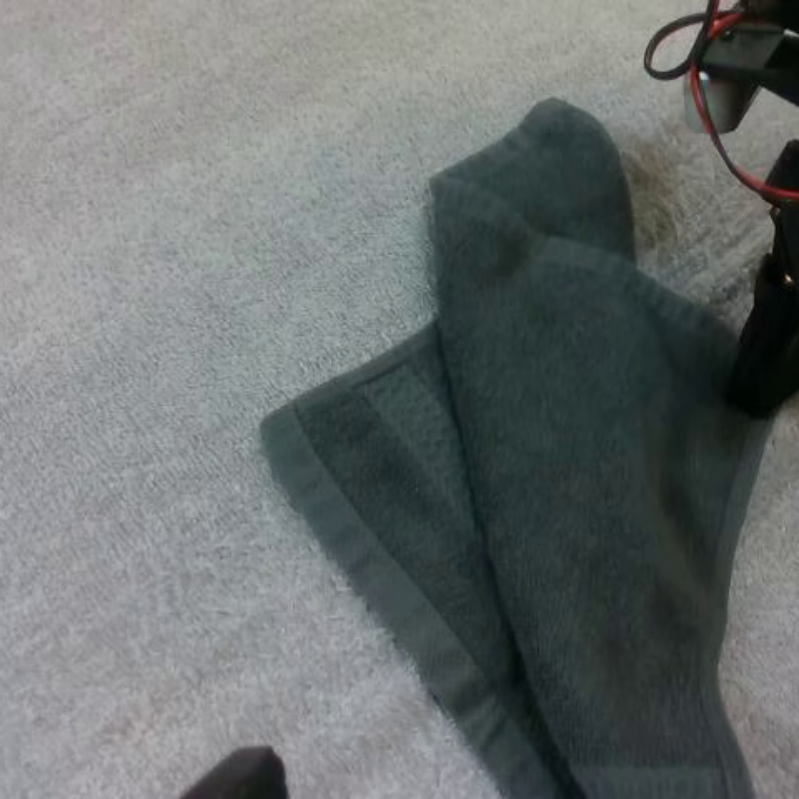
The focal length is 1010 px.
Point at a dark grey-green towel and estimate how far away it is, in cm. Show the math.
Pixel: (526, 483)
Edges: (390, 627), (720, 396)
Span in pixels = sqrt((720 - 390)**2 + (627 - 396)**2) = 403 px
Real span ~ 15.2 cm
Distance = focal length * real span / span in pixels = 1010 * 15.2 / 403 = 38.1 cm
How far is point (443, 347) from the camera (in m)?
0.381
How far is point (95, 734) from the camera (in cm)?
30.8
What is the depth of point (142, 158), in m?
0.405
